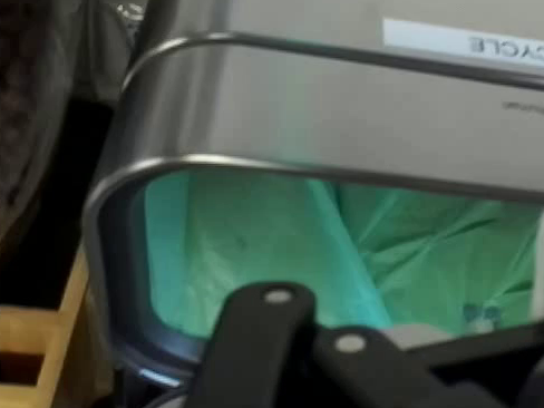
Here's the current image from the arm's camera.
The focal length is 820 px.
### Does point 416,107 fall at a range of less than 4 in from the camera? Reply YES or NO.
NO

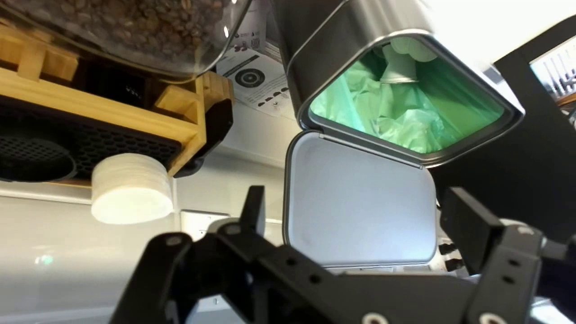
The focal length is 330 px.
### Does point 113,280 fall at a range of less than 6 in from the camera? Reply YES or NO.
NO

